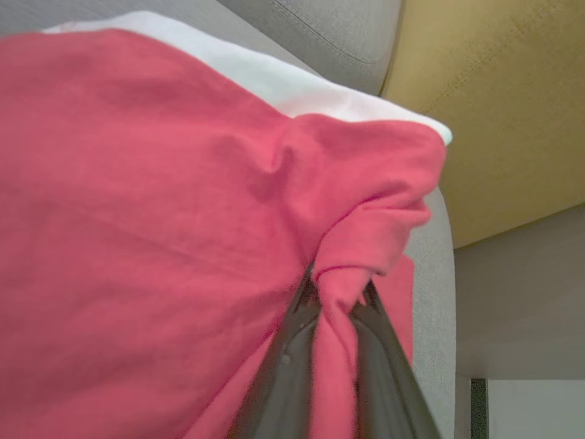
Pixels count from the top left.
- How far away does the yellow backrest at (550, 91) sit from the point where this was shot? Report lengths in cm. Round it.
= 28
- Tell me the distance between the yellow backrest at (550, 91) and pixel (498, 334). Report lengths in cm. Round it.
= 36
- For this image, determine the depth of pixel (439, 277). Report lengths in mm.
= 267
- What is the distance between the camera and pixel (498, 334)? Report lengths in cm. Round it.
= 44
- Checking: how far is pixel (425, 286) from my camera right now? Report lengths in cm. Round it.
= 25
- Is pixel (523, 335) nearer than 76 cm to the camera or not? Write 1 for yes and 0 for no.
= 1
